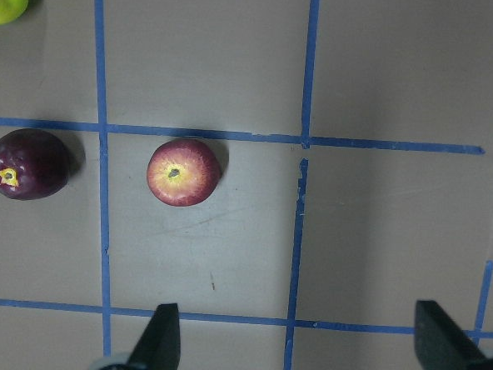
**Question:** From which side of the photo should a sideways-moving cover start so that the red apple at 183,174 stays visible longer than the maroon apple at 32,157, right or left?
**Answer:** Left

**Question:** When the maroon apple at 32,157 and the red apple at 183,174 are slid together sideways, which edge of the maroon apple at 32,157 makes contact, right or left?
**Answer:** Right

